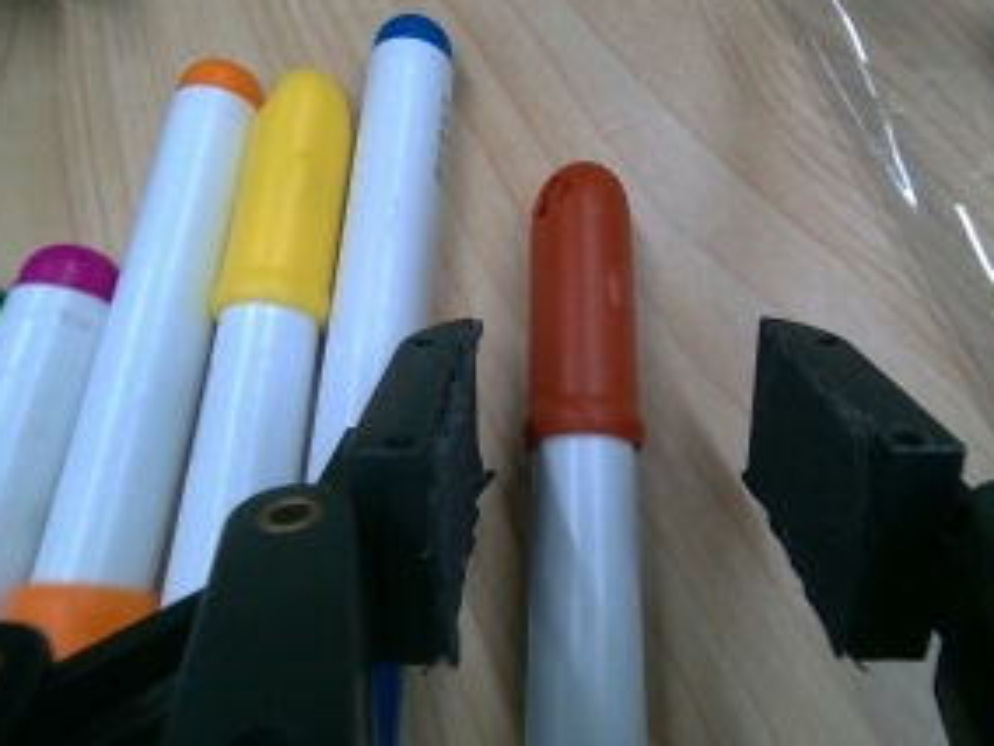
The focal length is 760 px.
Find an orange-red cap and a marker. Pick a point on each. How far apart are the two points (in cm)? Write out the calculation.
Orange-red cap: at (582, 334), depth ≈ 10.9 cm
Marker: at (586, 425), depth ≈ 10.3 cm
Offset in the image plane ≈ 1.2 cm
Depth offset = 10.9 − 10.3 = 0.6 cm
Straight-line distance = √(offset in the image plane² + depth offset²) = √(1.2² + 0.6²) = 1.3 cm
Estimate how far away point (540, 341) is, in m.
0.110
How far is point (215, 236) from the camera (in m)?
0.118
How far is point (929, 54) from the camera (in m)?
0.151
